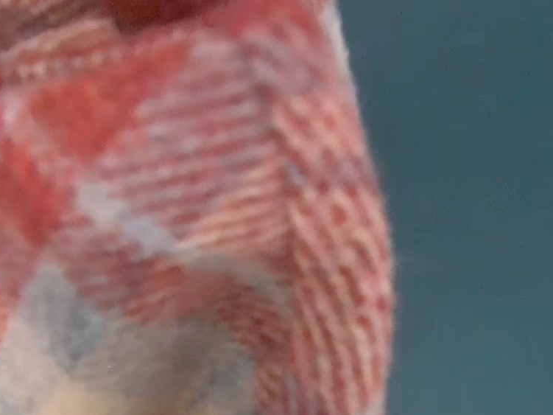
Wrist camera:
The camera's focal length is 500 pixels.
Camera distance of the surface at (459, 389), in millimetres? Looks like 136 millimetres.
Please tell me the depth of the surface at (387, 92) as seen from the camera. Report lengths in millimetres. Depth: 131 millimetres.
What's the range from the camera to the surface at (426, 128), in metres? Close to 0.134 metres.
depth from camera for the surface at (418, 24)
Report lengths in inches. Depth: 5.2 inches.
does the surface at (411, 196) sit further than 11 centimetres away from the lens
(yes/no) yes
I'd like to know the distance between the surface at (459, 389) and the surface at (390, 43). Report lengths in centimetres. Somewhere around 8.6 centimetres.
